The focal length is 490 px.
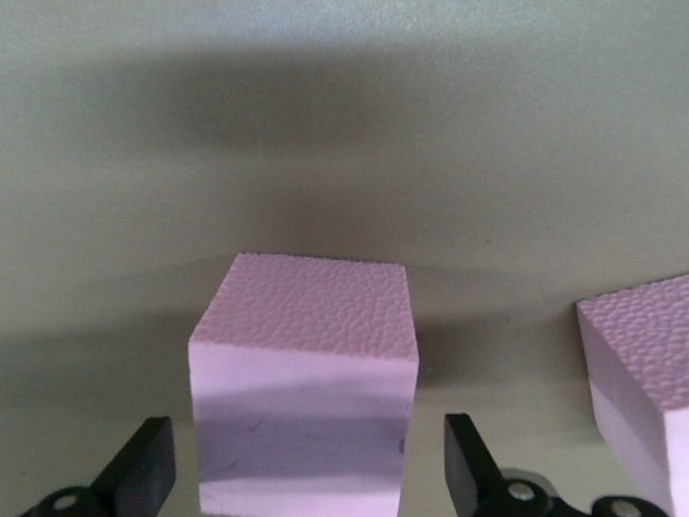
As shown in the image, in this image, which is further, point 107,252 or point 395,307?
point 107,252

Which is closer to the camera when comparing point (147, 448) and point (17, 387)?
point (147, 448)

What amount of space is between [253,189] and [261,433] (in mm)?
79

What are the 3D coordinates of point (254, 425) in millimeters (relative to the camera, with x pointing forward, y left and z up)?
(136, 25, -46)

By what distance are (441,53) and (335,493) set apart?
0.445 feet

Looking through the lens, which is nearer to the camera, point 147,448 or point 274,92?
point 147,448

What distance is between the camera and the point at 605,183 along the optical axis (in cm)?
16.1

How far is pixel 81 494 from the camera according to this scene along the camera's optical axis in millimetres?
108

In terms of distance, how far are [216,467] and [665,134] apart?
0.566ft

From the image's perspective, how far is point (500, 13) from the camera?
0.465 ft

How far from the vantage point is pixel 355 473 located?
0.142 m

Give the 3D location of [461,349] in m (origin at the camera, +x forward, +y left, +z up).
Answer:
(0.190, -0.045, -0.035)

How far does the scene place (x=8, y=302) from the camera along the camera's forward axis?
0.188 m

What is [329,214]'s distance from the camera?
16.9cm

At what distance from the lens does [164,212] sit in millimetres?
171

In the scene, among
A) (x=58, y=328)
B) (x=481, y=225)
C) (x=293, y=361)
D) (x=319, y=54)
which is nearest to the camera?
(x=293, y=361)

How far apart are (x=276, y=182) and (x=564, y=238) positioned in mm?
102

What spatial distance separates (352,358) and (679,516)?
106 millimetres

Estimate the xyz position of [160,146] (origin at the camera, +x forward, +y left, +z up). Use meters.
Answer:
(0.161, 0.061, 0.037)

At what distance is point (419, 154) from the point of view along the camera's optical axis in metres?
0.160

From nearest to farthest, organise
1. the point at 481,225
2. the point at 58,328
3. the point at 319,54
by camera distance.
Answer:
the point at 319,54 → the point at 481,225 → the point at 58,328

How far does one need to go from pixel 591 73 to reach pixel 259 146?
0.349ft

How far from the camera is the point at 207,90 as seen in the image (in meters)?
0.153
